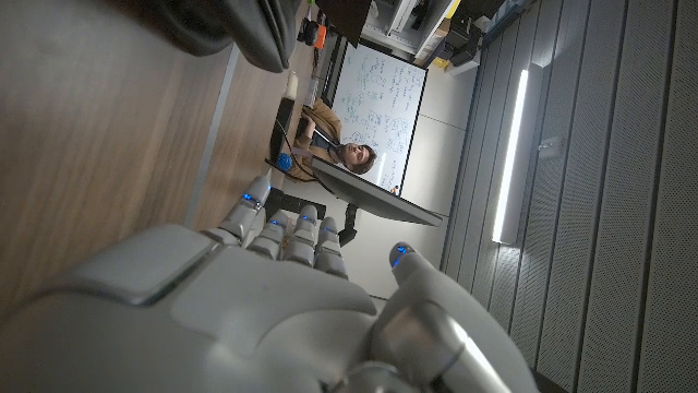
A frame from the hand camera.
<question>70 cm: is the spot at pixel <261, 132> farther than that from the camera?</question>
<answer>No</answer>
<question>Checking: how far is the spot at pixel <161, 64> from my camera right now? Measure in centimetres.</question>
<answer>That's 15.4 cm.</answer>
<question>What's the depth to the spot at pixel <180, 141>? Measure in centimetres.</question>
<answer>The spot at pixel <180, 141> sits about 19.4 cm away.</answer>
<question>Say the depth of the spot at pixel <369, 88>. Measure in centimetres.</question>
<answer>Depth: 208.1 cm.</answer>
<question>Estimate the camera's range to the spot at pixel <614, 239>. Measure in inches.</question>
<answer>I'd estimate 44.8 in.</answer>
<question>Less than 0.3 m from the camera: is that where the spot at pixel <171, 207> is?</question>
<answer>Yes</answer>
